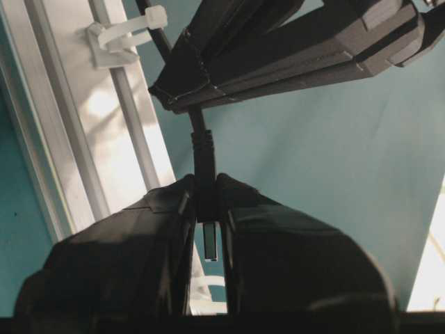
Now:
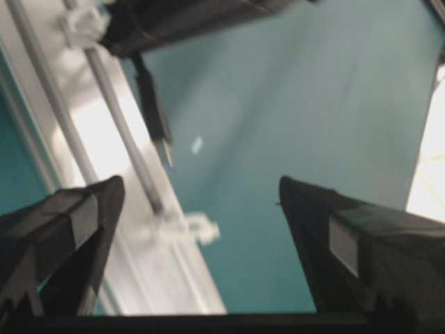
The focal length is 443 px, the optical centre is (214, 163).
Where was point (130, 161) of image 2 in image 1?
hidden
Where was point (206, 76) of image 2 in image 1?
[235, 105]
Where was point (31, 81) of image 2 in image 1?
[47, 105]
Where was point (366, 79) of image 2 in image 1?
[393, 118]
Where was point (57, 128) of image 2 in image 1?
[72, 162]
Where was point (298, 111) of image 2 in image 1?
[325, 149]
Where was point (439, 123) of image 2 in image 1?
out of view
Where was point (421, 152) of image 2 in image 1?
[438, 197]
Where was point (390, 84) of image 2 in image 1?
[415, 124]
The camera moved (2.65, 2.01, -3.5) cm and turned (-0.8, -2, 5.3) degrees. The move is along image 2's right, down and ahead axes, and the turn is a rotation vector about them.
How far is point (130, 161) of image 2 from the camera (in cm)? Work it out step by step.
Match in image 1: hidden, so can't triangulate
Depth by eye ≈ 24.9 cm
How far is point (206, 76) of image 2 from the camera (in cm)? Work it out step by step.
Match in image 1: (235, 105)
Lens distortion: small
Corrected for the turn = (235, 105) rotated by (0.8, 2, -5.3) degrees = (245, 96)
Shift in x = 245 - 206 = 39 px
Pixels from centre = 245 - 214 = 31 px
Depth = (focal length · move right - pixels from centre · move ahead) / shift = (443 · 2.65 - 31 · (-3.5)) / 39 = (1173.95 - (-108.5)) / 39 = 1282.45 / 39 = 32.9 cm
